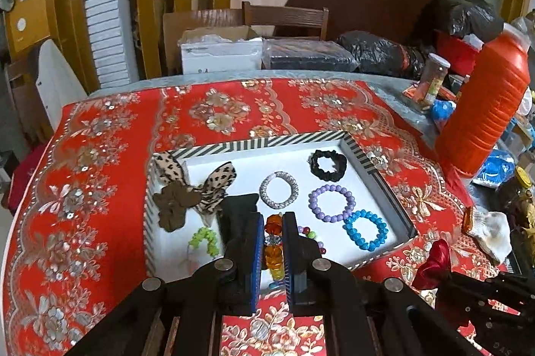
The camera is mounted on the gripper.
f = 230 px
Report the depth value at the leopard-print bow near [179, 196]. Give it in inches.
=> 10.7 in
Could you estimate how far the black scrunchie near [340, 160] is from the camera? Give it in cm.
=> 38.2 cm
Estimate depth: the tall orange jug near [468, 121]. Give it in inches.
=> 12.8 in
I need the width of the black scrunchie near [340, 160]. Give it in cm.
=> 6.1 cm
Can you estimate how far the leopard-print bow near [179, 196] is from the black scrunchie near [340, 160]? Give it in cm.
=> 25.7 cm
